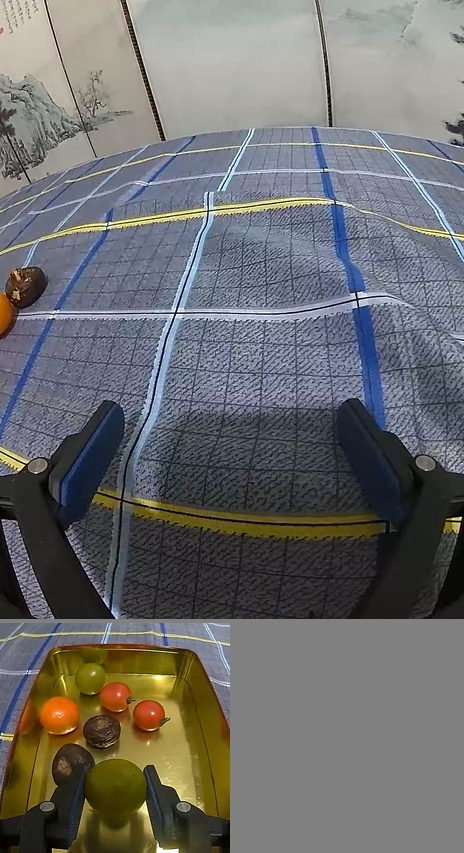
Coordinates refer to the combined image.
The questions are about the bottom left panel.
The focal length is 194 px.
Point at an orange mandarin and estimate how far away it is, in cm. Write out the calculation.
Location: (59, 715)
Opposite edges: (38, 715), (79, 715)
Apparent size = 79 - 38 = 41 px
True size ≈ 4.0 cm
Distance from the camera = focal length × true size / apparent size = 194 × 4.0 / 41 = 18.9 cm
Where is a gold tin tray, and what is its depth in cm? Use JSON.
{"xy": [217, 708], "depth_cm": 16.1}
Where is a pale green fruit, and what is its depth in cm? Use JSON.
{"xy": [90, 678], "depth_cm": 20.9}
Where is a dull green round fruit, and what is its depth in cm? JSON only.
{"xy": [115, 788], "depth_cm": 10.0}
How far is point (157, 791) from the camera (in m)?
0.089
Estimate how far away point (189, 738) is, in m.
0.196
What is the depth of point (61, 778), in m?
0.151
